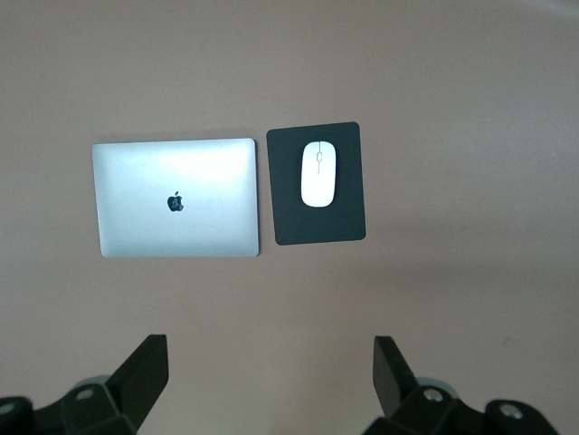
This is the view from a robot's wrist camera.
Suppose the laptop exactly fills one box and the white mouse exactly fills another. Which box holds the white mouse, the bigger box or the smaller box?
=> The smaller box.
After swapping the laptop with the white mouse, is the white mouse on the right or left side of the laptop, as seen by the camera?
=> Left.
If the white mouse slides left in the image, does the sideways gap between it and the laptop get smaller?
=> Yes.
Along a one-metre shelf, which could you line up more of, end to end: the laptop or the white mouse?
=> The white mouse.
